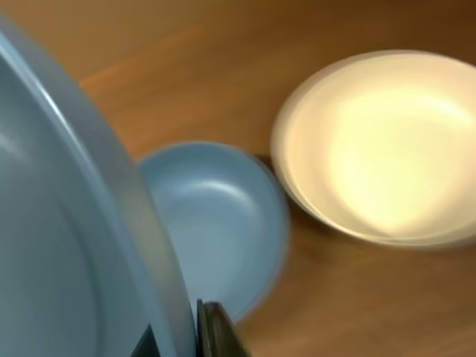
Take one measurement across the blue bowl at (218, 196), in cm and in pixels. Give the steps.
Physical size: about 17.5 cm
Opposite edges: (196, 142), (259, 304)
Apparent size = sqrt((259 - 196)^2 + (304 - 142)^2) = 174 px
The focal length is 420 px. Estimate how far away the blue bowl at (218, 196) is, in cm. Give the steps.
Depth = focal length * physical size / apparent size = 420 * 17.5 / 174 = 42.2 cm
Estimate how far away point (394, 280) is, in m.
0.346
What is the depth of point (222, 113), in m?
0.509
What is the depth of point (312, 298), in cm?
36.0
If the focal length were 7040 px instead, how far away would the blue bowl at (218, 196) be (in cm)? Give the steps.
Depth = focal length * physical size / apparent size = 7040 * 17.5 / 174 = 708.0 cm
